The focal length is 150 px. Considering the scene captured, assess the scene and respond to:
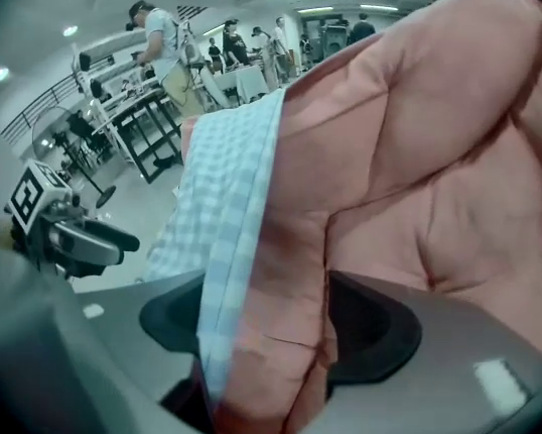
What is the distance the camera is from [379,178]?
0.163 meters

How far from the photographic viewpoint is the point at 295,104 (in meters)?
0.167

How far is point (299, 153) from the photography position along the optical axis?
7.41 inches

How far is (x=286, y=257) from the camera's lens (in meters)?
0.255

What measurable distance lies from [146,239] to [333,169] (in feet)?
4.187

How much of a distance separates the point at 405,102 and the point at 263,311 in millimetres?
322

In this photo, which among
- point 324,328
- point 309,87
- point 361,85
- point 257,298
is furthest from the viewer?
point 257,298

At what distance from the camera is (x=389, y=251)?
0.459ft

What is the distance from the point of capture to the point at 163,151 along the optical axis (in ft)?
6.128

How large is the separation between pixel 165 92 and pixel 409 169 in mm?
1633

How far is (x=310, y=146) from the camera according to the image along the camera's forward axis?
6.92 inches

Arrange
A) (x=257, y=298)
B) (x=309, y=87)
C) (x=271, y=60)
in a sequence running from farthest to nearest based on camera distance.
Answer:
(x=271, y=60) > (x=257, y=298) > (x=309, y=87)

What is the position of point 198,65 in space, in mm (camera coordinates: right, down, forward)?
(-615, -1210, 810)

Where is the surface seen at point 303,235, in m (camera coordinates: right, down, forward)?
(0.056, 0.033, 0.259)

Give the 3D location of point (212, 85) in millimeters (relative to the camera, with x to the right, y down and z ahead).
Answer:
(-514, -1083, 948)

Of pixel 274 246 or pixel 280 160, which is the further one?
pixel 274 246

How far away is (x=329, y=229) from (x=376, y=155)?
0.133 meters

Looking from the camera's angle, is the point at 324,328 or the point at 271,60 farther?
the point at 271,60

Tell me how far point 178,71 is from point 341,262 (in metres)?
1.575

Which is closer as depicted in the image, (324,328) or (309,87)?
(309,87)

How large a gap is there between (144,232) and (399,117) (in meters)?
1.438

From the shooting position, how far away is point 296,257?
0.824 feet

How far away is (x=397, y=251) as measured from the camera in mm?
132
